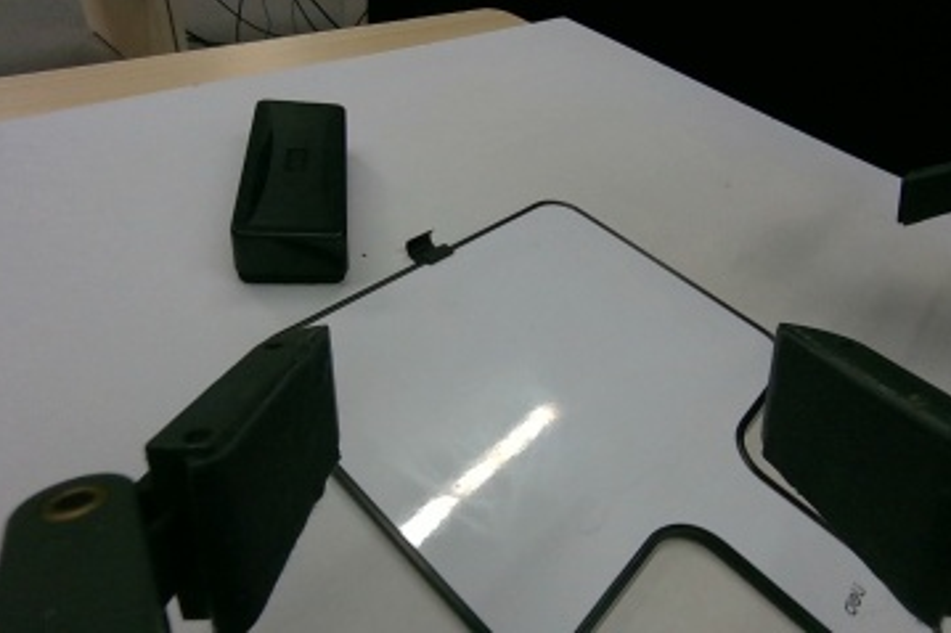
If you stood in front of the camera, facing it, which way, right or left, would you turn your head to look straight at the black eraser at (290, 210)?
right
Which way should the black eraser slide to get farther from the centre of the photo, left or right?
left
